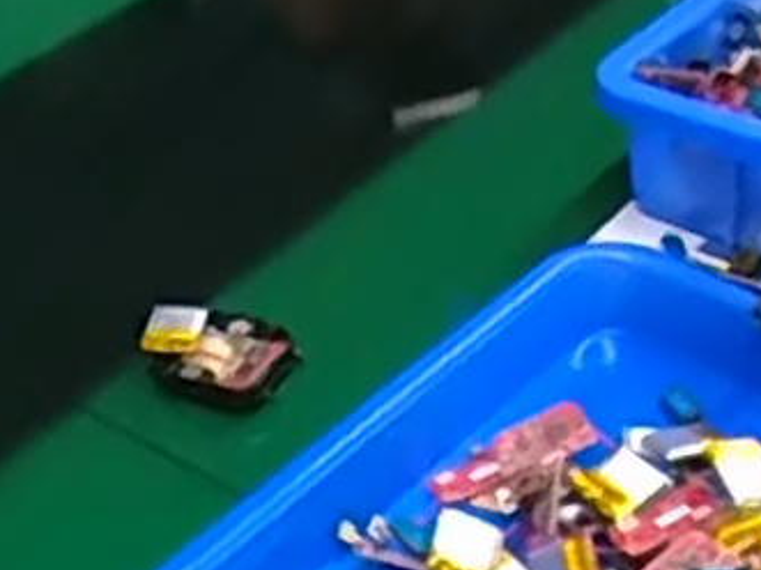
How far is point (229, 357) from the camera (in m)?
0.534
